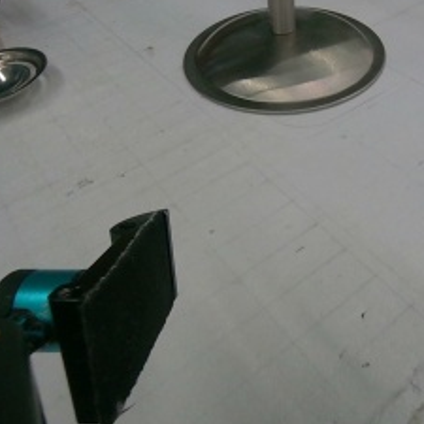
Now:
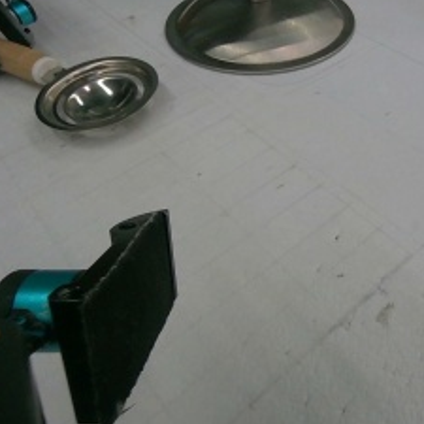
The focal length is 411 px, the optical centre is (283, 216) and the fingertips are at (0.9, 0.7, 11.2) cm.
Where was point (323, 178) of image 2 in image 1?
[348, 239]
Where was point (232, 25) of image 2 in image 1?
[253, 58]
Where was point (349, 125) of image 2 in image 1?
[378, 176]
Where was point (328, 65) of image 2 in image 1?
[356, 104]
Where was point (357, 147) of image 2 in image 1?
[387, 203]
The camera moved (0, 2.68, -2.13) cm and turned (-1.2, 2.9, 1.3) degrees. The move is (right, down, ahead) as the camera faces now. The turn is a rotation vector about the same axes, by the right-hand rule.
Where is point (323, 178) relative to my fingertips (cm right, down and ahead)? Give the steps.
In image 1: (348, 239)
Lens distortion: small
Corrected for the turn = (348, 239) rotated by (1.2, -2.9, -1.3) degrees = (327, 229)
Disparity in y = 229 − 178 = 51 px
Pixels from centre = 229 − 216 = 13 px
Depth = (focal length × move down − pixels from centre × move ahead) ÷ disparity = (411 × 2.68 − 13 × (-2.13)) ÷ 51 = (1101.48 − (-27.69)) ÷ 51 = 1129.17 ÷ 51 = 22.1 cm
Right of the camera = (x − centre x) × depth ÷ focal length = (323 − 283) × 22.1 ÷ 411 = 2.2 cm
Down from the camera = (y − centre y) × depth ÷ focal length = (178 − 216) × 22.1 ÷ 411 = -2.0 cm
Offset = (right, down, depth) − fingertips = (2.2, -2.0, 22.1) − (0.9, 0.7, 11.2) = (1.3, -2.7, 10.9) cm
Would closing now pinch that exact spot? no
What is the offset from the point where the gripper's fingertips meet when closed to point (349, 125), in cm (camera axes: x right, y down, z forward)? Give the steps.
In image 1: (378, 176)
Lens distortion: small
Corrected for the turn = (378, 176) rotated by (1.2, -2.9, -1.3) degrees = (355, 166)
Disparity in y = 166 − 125 = 41 px
Pixels from centre = 166 − 216 = -50 px
Depth = (focal length × move down − pixels from centre × move ahead) ÷ disparity = (411 × 2.68 − (-50) × (-2.13)) ÷ 41 = (1101.48 − 106.5) ÷ 41 = 994.98 ÷ 41 = 24.3 cm
Right of the camera = (x − centre x) × depth ÷ focal length = (349 − 283) × 24.3 ÷ 411 = 3.9 cm
Down from the camera = (y − centre y) × depth ÷ focal length = (125 − 216) × 24.3 ÷ 411 = -5.4 cm
Offset = (right, down, depth) − fingertips = (3.9, -5.4, 24.3) − (0.9, 0.7, 11.2) = (3.0, -6.1, 13.1) cm
Would closing now pinch that exact spot? no
